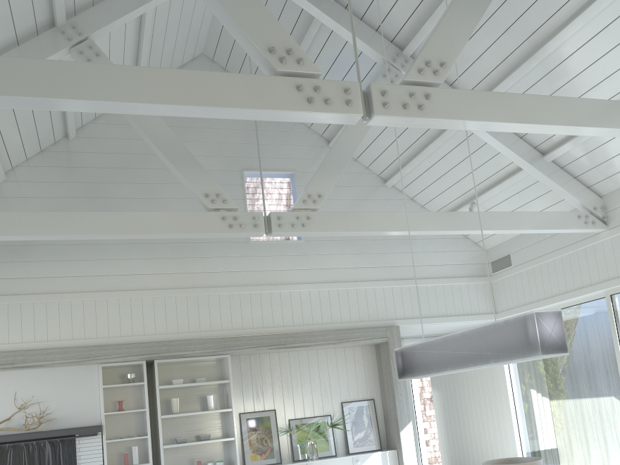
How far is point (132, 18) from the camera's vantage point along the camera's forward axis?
6.17 m

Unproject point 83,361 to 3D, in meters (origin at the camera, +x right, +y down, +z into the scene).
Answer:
(-2.62, 1.49, 7.03)

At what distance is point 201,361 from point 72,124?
3.26 metres

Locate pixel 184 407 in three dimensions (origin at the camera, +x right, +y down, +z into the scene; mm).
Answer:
(-1621, 2245, 7771)

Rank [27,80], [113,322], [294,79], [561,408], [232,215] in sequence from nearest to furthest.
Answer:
[27,80] < [294,79] < [232,215] < [113,322] < [561,408]

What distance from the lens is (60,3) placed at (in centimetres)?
552

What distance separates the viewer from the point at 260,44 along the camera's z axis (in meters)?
3.66

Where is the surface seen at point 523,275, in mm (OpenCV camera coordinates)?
(2925, 599, 8549)

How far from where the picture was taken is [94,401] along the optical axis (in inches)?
280

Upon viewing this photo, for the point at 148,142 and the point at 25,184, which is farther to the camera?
the point at 25,184

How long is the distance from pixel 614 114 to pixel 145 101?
3113 mm

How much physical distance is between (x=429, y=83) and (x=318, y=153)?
4.97 meters

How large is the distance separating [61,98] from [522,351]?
2.98m

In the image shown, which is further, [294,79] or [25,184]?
[25,184]

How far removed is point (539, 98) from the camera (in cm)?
421

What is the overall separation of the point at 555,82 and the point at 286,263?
12.5 feet

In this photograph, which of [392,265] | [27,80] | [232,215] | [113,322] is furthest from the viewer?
[392,265]

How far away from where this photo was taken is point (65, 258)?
7406mm

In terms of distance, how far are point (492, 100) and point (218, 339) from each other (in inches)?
186

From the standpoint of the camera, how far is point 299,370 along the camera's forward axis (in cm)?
825

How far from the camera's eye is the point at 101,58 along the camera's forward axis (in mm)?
5834

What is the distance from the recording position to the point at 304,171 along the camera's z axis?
8765mm
